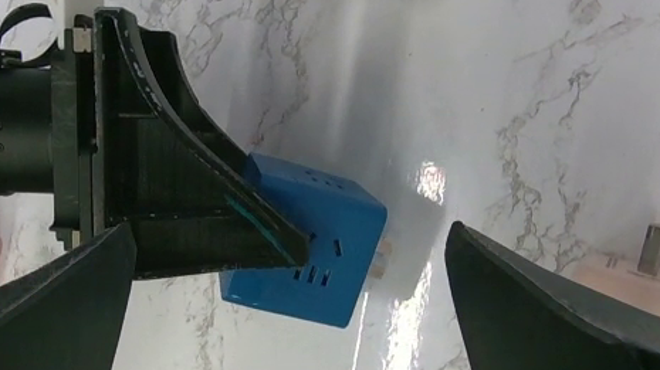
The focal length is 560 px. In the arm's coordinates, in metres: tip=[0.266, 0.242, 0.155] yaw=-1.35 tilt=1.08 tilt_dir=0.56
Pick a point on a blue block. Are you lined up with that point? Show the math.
Blue block: pixel (331, 207)
Spot straight below the gripper: (446, 232)
Gap right in the image ≈ -0.027 m
Gap up in the image ≈ 0.010 m
Image right, in the arm's axes = (cos(yaw), sin(yaw)) = (cos(-1.35), sin(-1.35)) = (0.219, -0.976)
Image up, in the arm's axes = (-sin(yaw), cos(yaw)) = (0.976, 0.219)
Move = gap right × image right + gap up × image up = -0.027 × (0.219, -0.976) + 0.010 × (0.976, 0.219) = (0.004, 0.029) m
New position = tip + move = (0.266, 0.242) + (0.004, 0.029) = (0.270, 0.271) m
Length of the move = √(0.004² + 0.029²) = 0.029 m
Lined up (within 0.02 m)? 0.029 ≥ 0.02, so no
